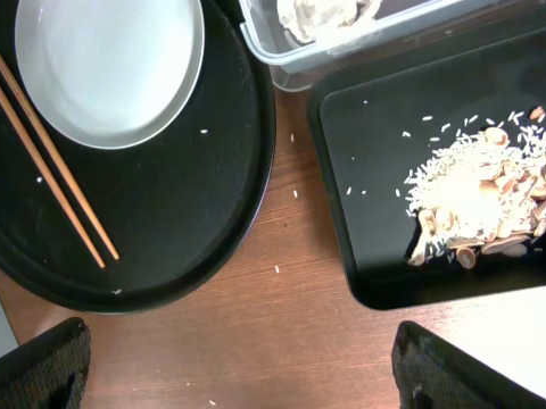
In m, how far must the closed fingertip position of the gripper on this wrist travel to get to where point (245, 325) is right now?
0.28

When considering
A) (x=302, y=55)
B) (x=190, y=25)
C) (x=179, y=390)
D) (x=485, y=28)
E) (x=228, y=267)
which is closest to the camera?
(x=302, y=55)

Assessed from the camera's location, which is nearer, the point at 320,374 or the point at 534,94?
the point at 534,94

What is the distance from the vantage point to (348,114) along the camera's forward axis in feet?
1.02

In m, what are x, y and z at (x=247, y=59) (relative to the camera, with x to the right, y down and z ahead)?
(-0.022, -0.123, 0.312)

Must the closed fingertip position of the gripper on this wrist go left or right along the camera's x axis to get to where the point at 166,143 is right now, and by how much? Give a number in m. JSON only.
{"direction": "left", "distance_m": 0.090}

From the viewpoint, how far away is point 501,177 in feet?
0.98

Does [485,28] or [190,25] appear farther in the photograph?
[190,25]

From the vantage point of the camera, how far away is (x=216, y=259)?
1.113 ft

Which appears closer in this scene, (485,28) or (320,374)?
(485,28)

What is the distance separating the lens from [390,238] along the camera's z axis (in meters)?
0.32

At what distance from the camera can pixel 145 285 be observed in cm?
36.6

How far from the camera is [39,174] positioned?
362mm

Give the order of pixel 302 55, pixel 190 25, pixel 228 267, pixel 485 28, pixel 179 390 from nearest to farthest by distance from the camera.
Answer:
1. pixel 302 55
2. pixel 485 28
3. pixel 190 25
4. pixel 228 267
5. pixel 179 390

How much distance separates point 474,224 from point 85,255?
363 millimetres

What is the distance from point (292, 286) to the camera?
345mm

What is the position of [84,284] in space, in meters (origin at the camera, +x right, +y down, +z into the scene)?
(-0.201, 0.086, 0.377)

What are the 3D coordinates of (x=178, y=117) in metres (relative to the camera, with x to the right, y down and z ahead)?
(-0.087, -0.080, 0.331)

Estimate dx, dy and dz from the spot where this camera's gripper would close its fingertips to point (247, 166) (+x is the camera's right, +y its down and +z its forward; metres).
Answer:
(-0.014, -0.069, 0.234)

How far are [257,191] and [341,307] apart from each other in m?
0.13

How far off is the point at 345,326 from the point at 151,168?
23.2cm

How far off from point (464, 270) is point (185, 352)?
27.2cm

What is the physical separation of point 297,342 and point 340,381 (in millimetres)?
54

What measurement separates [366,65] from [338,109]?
40 millimetres

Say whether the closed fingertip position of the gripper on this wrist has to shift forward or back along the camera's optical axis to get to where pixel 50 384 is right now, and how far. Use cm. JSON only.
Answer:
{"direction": "back", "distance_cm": 2.1}

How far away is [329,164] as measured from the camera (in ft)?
1.05

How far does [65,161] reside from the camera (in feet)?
1.17
